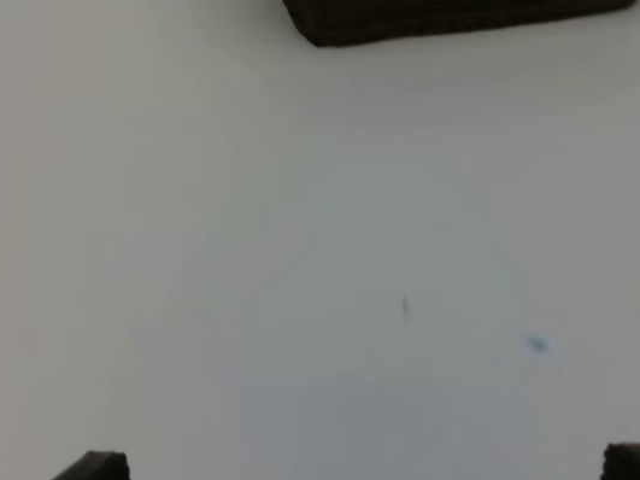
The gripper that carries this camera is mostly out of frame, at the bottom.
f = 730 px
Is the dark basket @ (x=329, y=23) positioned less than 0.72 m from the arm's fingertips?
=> Yes
